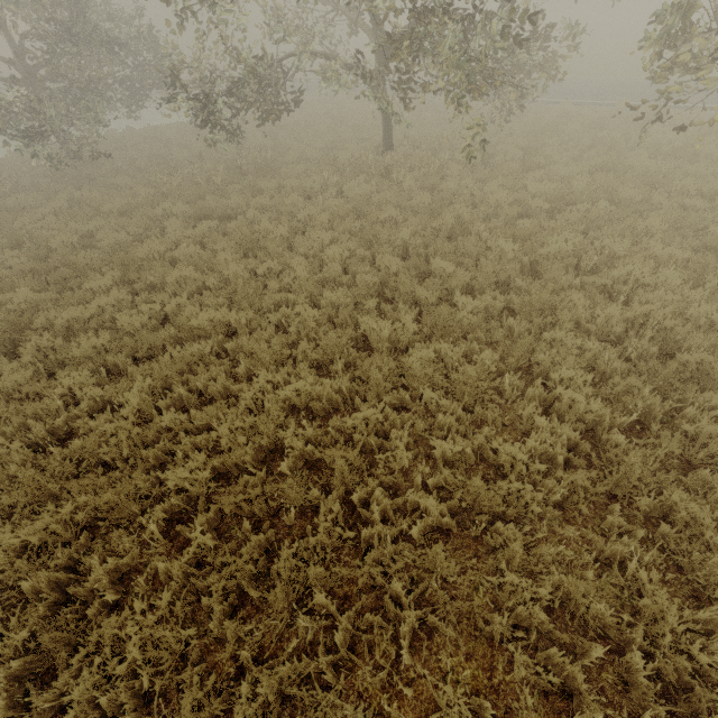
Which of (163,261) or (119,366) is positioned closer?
(119,366)

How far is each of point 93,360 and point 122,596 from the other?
3695mm

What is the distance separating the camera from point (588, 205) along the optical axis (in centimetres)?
874

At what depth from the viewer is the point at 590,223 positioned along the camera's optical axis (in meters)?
8.45

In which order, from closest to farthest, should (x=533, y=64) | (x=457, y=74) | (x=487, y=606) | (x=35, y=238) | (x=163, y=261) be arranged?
1. (x=487, y=606)
2. (x=457, y=74)
3. (x=163, y=261)
4. (x=35, y=238)
5. (x=533, y=64)

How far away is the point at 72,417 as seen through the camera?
5488 mm

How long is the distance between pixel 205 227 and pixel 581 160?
1200 centimetres

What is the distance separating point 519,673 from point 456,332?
14.1 feet

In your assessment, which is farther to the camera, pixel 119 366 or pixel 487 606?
pixel 119 366

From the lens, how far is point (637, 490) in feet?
12.2

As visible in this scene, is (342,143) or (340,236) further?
(342,143)

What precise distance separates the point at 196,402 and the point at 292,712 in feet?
13.2

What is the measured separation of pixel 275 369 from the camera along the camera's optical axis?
5.93 meters

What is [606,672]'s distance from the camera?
9.88 ft

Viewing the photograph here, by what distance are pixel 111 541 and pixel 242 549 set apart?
5.89 feet

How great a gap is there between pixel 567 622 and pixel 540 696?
644 millimetres

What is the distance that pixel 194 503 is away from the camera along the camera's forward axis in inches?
176

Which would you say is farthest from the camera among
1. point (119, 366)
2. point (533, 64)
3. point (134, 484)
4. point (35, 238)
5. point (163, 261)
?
point (533, 64)

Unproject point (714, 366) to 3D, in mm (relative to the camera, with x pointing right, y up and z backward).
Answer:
(4605, -95, -4656)

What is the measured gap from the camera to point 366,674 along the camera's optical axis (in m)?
3.08

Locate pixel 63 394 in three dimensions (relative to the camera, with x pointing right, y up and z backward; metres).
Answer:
(-4.77, -0.57, -5.79)

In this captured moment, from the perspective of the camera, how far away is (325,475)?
4.52 m

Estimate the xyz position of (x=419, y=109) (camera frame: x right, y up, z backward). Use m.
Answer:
(3.33, 13.83, -19.89)
